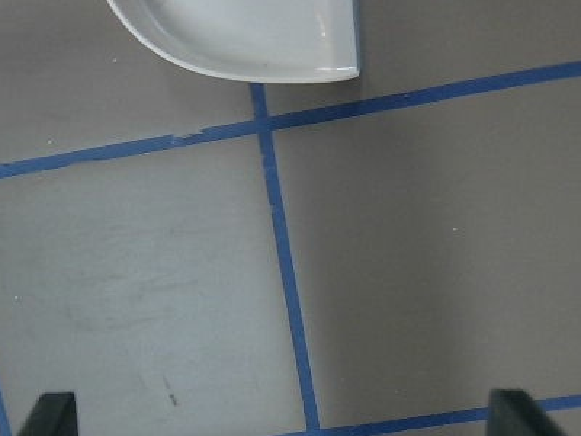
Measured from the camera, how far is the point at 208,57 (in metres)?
0.46

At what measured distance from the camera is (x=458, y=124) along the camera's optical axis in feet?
1.57

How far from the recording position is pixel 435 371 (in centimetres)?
50.5

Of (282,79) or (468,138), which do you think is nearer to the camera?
(282,79)

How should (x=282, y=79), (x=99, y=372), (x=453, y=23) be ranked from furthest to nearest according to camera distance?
(x=99, y=372) > (x=453, y=23) > (x=282, y=79)

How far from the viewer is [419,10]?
1.535 ft

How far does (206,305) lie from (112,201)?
102mm

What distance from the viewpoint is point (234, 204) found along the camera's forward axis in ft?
1.59

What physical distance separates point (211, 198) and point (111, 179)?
73mm

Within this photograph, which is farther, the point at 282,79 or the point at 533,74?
the point at 533,74

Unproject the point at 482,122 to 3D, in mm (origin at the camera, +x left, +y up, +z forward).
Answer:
(-130, 64, 479)

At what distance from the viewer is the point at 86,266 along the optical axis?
48.8 cm

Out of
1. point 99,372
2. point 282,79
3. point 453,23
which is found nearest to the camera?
point 282,79

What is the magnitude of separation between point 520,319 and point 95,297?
0.31m

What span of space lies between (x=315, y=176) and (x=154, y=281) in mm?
139

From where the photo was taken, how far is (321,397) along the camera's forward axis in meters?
0.51

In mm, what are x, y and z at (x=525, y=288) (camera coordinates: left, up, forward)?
(-166, -50, 497)

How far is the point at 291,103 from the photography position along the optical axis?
0.47 m

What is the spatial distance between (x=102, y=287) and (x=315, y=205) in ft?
0.55

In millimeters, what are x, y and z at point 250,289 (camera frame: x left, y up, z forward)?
(29, -52, 493)

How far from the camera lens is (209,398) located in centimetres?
50.4

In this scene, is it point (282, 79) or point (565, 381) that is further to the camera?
point (565, 381)

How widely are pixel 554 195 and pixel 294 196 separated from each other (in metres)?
0.18
